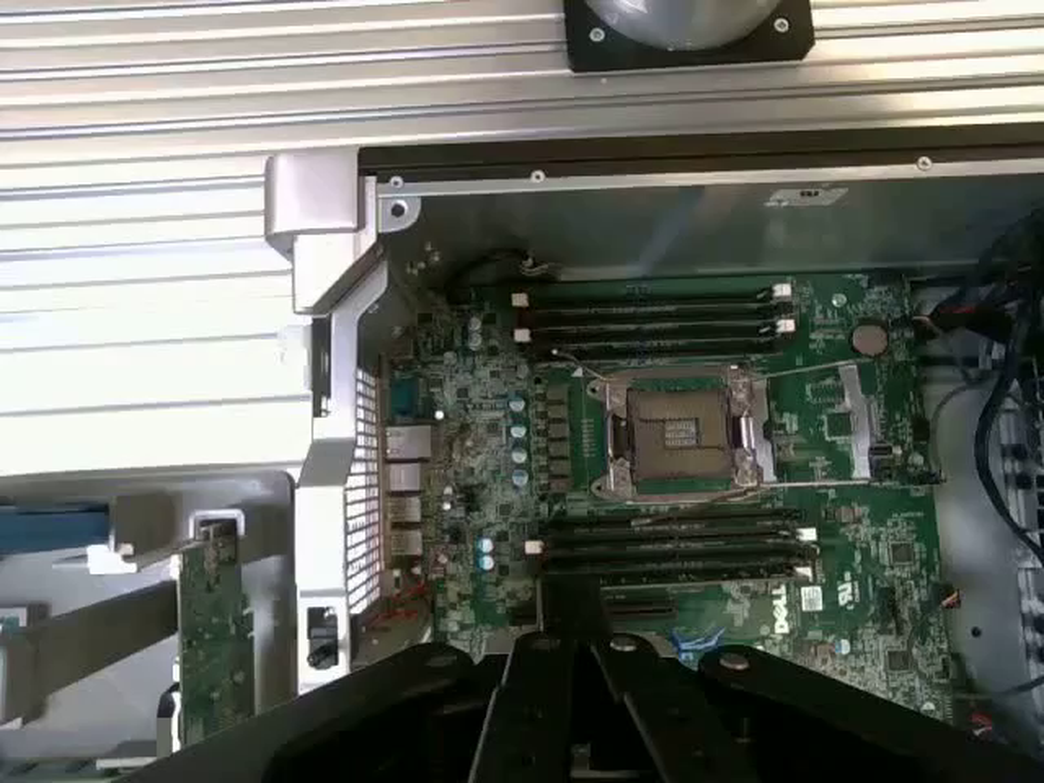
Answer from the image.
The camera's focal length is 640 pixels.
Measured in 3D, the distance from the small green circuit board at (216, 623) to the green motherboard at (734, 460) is 285 mm.
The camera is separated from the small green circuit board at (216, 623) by 318 mm.
